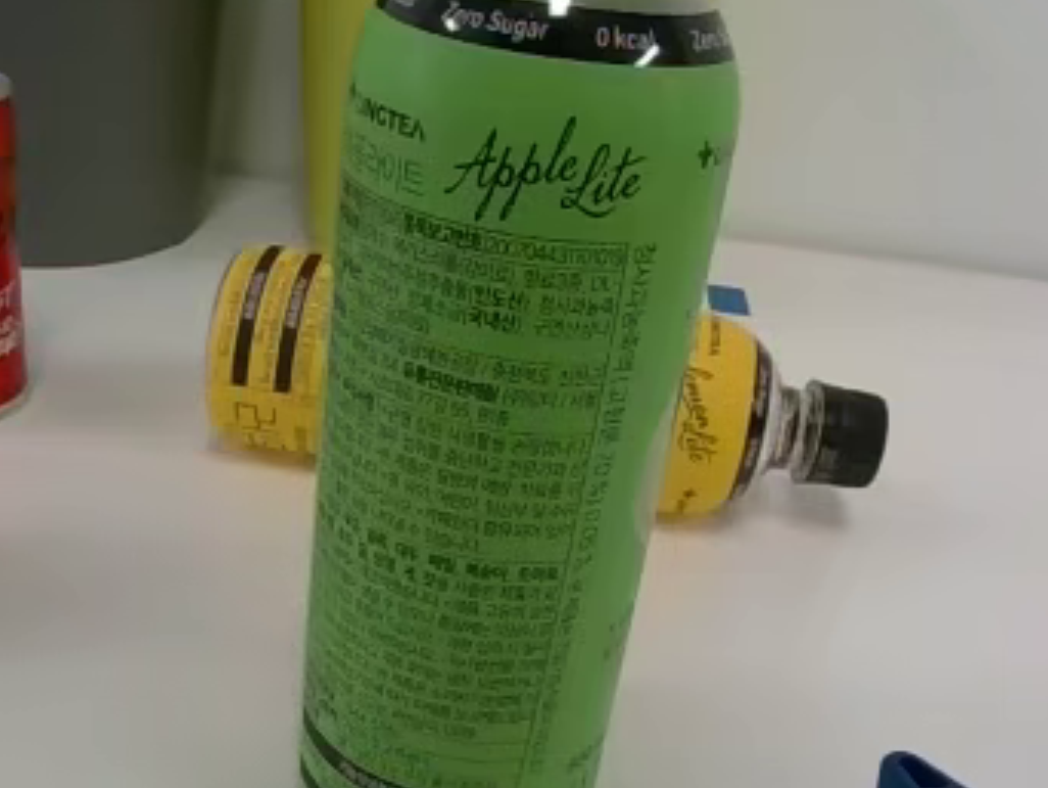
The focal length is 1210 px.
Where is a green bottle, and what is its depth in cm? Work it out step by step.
Pixel: (519, 363)
Opposite edges: (335, 249), (696, 316)
Size in the image = sqrt((696 - 335)^2 + (316 - 249)^2) = 367 px
True size: about 5.9 cm
Distance from the camera = focal length * true size / size in the image = 1210 * 5.9 / 367 = 19.5 cm
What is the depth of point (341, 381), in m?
0.20
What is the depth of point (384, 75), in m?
0.17
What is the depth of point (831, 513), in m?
0.40
